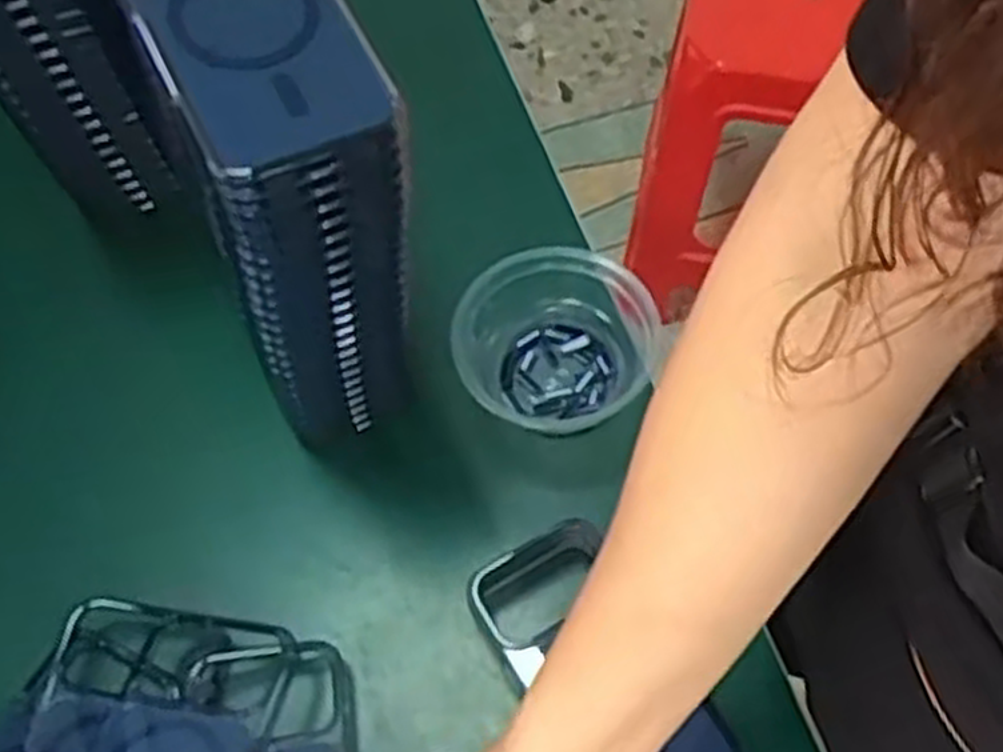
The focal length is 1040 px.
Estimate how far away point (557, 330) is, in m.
0.56
